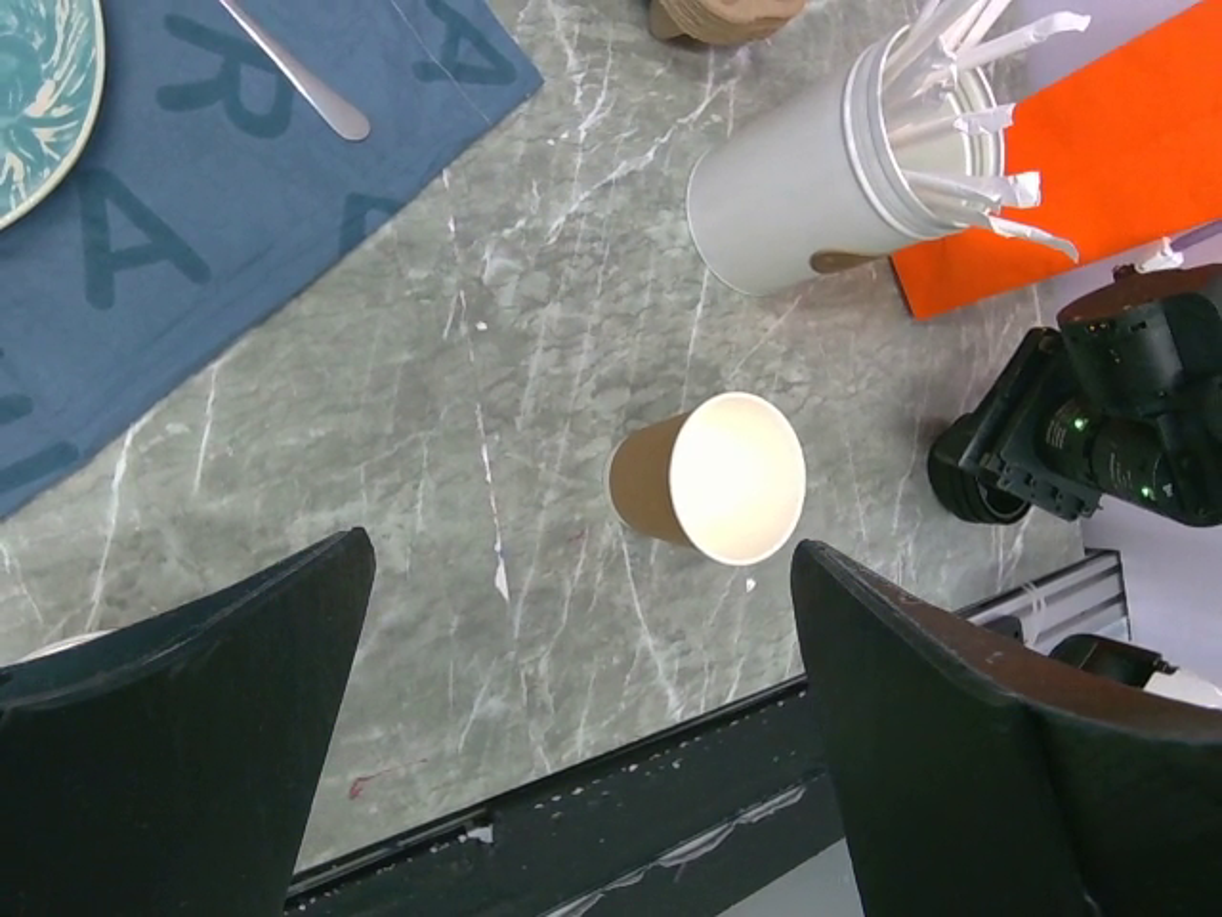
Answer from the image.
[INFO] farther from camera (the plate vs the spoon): the spoon
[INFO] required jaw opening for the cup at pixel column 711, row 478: 104 mm
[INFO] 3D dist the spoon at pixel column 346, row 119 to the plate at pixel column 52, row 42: 119 mm
